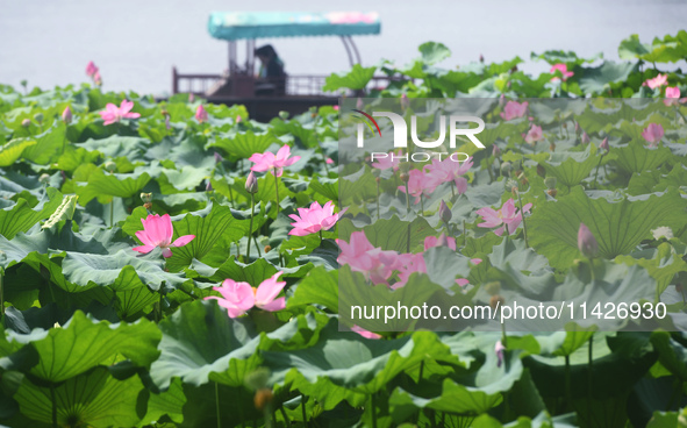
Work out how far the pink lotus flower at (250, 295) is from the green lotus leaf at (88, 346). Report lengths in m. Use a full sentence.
The distance from the pink lotus flower at (250, 295) to the green lotus leaf at (88, 346) is 0.46 m.
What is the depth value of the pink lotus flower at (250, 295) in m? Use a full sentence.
The scene depth at the pink lotus flower at (250, 295) is 2.79 m.
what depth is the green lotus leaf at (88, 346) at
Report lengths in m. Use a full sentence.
In this image, the depth of the green lotus leaf at (88, 346) is roughly 2.69 m.
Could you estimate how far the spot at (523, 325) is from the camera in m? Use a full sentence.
The scene depth at the spot at (523, 325) is 2.70 m.
